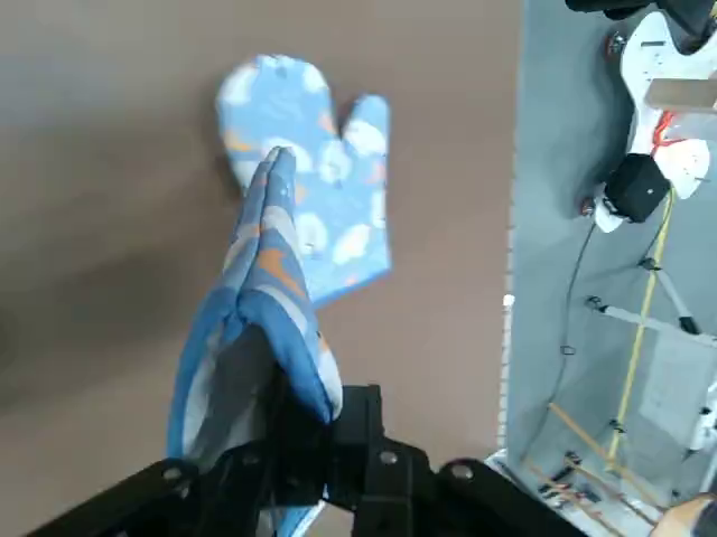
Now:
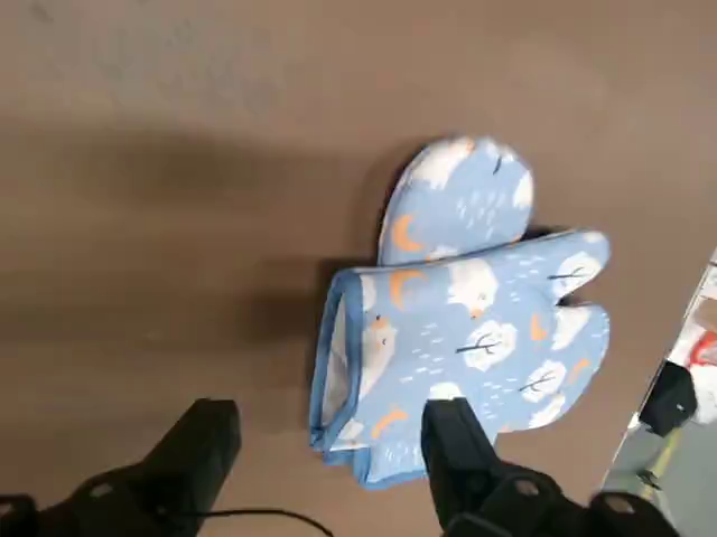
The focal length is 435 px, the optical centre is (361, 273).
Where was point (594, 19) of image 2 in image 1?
out of view
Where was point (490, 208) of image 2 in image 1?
[292, 100]
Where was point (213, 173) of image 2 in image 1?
[99, 146]
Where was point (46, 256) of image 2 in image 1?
[28, 229]
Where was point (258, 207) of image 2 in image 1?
[137, 157]
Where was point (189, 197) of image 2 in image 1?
[92, 166]
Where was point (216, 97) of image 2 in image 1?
[75, 99]
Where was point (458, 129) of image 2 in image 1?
[248, 53]
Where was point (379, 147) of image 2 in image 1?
[197, 88]
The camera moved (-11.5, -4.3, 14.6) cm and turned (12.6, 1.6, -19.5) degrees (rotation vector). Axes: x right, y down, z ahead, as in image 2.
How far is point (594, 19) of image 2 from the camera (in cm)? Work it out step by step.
Same point in image 1: out of view, so can't triangulate
Estimated depth ~ 27.9 cm
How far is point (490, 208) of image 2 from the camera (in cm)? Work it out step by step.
Same point in image 1: (292, 100)
Lens distortion: small
Without the rotation = (292, 100) rotated by (-12.6, -1.6, 19.5) degrees = (327, 187)
Disparity in x = 327 - 490 = -163 px
Pixels from centre = 327 - 361 = -34 px
Depth = (focal length * move right - pixels from centre * move ahead) / disparity = (435 * (-11.5) - (-34) * 14.6) / (-163) = (-5002.5 - (-496.4)) / (-163) = -4506.1 / (-163) = 27.6 cm
